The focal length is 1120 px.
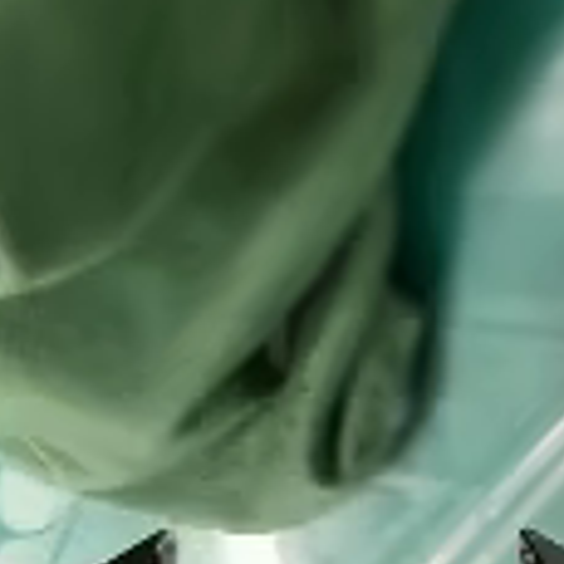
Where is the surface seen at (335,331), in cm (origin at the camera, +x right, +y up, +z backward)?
(1.0, -0.9, -20.1)

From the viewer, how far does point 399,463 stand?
23.8cm

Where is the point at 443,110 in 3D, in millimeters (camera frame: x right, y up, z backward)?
(27, 29, -192)

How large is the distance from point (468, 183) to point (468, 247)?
0.041 feet

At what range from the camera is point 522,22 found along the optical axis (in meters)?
0.177

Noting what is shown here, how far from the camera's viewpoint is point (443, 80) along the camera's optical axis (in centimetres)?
18.9

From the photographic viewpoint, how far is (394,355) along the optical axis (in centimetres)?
21.2

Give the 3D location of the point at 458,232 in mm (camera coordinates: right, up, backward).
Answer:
(32, 9, -202)

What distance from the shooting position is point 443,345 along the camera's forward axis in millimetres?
216

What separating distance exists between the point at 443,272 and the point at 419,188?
17mm

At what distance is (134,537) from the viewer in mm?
320

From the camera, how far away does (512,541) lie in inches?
9.03

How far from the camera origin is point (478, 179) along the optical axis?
19.5 centimetres

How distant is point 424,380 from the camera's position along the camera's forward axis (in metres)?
0.223

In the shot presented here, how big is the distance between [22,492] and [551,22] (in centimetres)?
23.7
